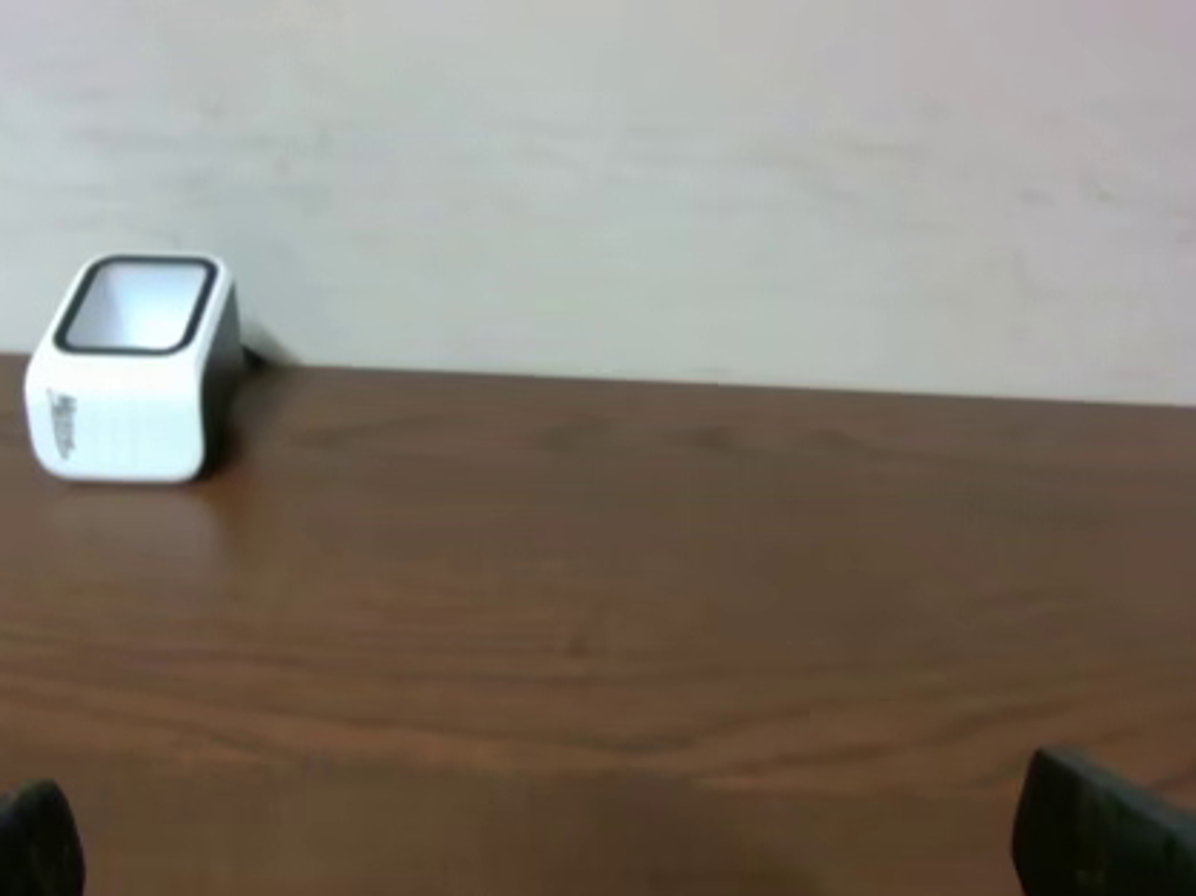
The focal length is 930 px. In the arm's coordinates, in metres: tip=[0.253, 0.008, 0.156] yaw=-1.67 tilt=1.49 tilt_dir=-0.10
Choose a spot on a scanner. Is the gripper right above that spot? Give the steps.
Scanner: pixel (135, 364)
Going straight down, the gripper lands: below the picture
Gap right in the picture ≈ -0.192 m
Gap up in the picture ≈ 0.360 m
Picture right, in the arm's axes = (cos(yaw), sin(yaw)) = (cos(-1.67), sin(-1.67)) = (-0.099, -0.995)
Picture up, in the arm's axes = (-sin(yaw), cos(yaw)) = (0.995, -0.099)
Move = gap right × picture right + gap up × picture up = -0.192 × (-0.099, -0.995) + 0.360 × (0.995, -0.099) = (0.377, 0.155) m
Goal = tip + move = (0.253, 0.008) + (0.377, 0.155) = (0.630, 0.163) m
Length of the move = √(0.377² + 0.155²) = 0.408 m
Lined up (within 0.02 m)? 0.408 ≥ 0.02, so no
